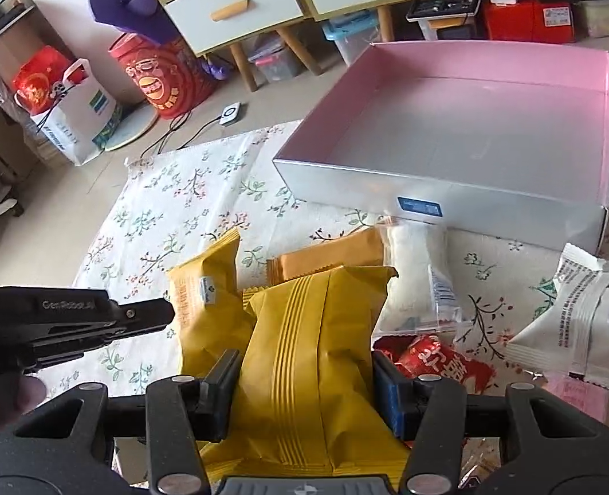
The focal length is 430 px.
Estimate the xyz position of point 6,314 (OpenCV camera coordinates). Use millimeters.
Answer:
(-133, 29, 154)

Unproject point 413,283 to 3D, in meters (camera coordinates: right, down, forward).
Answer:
(0.062, 0.020, 0.236)

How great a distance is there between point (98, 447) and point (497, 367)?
214 millimetres

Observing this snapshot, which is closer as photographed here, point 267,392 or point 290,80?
point 267,392

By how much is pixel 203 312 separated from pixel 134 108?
1.656 m

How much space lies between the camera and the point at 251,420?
4.05 inches

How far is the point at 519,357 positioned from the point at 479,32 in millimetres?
1000

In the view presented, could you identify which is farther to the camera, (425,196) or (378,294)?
(425,196)

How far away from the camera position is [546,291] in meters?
0.229

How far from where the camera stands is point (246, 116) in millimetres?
1205

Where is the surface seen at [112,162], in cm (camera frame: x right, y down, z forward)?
(-73.1, -32.8, 148.7)

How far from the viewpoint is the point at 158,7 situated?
3.600ft

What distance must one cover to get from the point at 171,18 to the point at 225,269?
105.7 centimetres

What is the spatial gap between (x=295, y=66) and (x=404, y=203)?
1.054 m

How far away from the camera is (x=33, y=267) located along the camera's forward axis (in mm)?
1320

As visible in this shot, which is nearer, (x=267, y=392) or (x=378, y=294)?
(x=267, y=392)

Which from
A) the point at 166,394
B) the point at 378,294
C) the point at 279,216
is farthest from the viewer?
the point at 279,216

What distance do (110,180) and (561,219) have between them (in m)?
1.470

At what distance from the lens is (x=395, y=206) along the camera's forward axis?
30.0 centimetres

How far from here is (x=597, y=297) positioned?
170mm

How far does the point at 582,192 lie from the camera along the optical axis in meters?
0.258

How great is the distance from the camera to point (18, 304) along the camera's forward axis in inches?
6.23

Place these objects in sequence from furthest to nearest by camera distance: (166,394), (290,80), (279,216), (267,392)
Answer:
(290,80) → (279,216) → (267,392) → (166,394)
